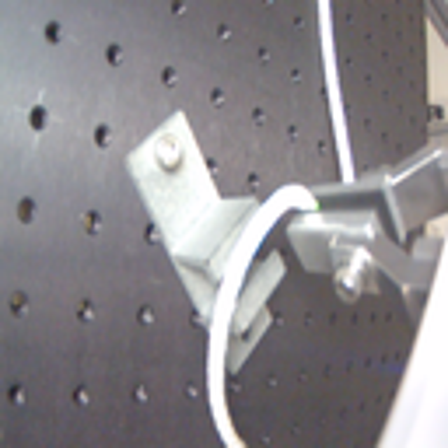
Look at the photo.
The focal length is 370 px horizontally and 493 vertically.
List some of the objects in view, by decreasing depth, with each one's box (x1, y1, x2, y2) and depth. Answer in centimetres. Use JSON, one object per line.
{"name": "white cable", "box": [318, 0, 354, 182], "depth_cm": 20.8}
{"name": "metal bracket", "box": [126, 112, 287, 374], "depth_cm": 14.5}
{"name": "metal screw", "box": [154, 136, 182, 172], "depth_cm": 14.0}
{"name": "black perforated board", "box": [0, 0, 427, 448], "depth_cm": 13.1}

